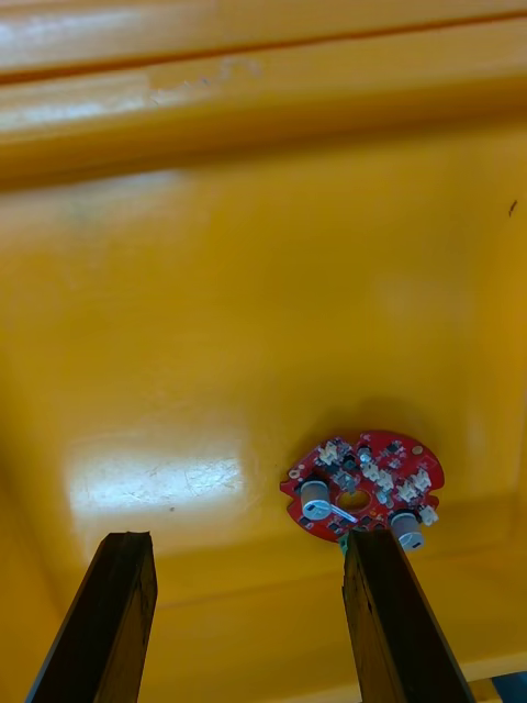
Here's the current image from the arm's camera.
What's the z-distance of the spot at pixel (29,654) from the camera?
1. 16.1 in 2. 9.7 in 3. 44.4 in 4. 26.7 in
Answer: 2. 9.7 in
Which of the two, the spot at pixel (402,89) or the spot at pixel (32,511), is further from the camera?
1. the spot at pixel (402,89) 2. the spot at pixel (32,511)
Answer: 2. the spot at pixel (32,511)
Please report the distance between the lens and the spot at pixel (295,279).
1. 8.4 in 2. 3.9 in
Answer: 1. 8.4 in
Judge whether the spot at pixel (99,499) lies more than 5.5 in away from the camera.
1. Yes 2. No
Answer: 1. Yes
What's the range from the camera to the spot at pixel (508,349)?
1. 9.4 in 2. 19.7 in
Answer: 1. 9.4 in
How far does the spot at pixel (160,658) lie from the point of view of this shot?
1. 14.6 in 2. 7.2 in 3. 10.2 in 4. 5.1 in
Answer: 3. 10.2 in
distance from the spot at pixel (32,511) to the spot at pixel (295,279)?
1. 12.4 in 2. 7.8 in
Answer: 2. 7.8 in
